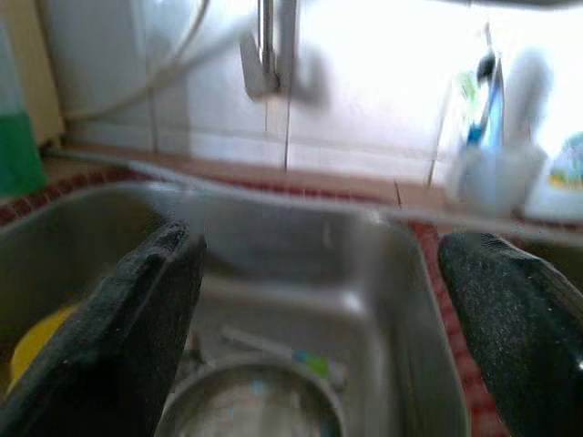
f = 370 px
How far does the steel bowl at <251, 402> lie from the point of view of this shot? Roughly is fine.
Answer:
36 cm
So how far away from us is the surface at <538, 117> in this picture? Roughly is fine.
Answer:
40 cm
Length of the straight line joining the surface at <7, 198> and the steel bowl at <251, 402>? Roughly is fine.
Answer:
32 cm
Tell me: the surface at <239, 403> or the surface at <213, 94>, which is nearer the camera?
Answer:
The surface at <239, 403>
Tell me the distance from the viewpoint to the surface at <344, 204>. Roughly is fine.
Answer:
41 cm
